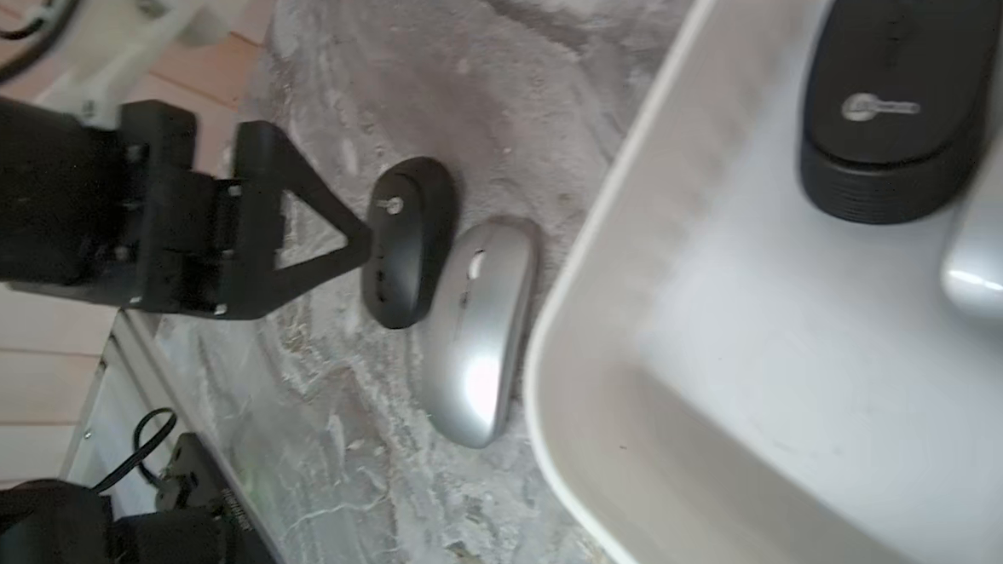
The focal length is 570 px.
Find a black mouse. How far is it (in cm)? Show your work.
Location: (414, 192)
Edges: (387, 327), (424, 157)
Size in the image = √((424 − 387)² + (327 − 157)²) = 174 px
Physical size ≈ 9.5 cm
Distance from the camera = focal length × physical size / size in the image = 570 × 9.5 / 174 = 31.1 cm
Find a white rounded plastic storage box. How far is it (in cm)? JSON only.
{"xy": [783, 422], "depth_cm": 22.3}
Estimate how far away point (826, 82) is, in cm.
20.4
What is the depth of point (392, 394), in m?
0.350
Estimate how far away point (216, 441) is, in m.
0.453
